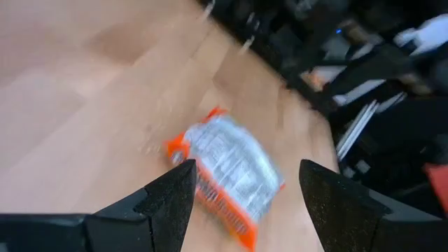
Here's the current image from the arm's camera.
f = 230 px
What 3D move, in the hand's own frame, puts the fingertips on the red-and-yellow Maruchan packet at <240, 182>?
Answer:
0.4 centimetres right / 7.1 centimetres down / 9.7 centimetres forward
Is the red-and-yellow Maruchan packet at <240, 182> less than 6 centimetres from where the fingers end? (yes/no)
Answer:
No
